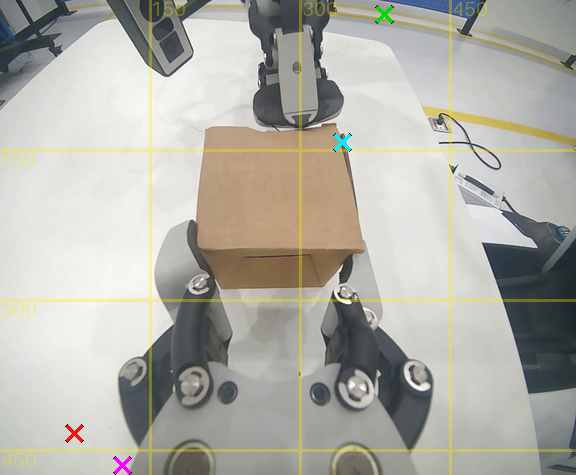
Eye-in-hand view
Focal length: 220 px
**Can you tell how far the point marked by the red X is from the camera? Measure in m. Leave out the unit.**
0.116

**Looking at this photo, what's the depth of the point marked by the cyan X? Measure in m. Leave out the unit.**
0.135

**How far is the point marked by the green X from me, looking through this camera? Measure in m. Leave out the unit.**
2.097

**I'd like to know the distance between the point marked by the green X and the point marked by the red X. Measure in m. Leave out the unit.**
3.486

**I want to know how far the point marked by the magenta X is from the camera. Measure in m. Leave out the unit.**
0.112

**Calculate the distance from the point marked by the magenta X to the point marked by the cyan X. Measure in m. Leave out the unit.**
0.237

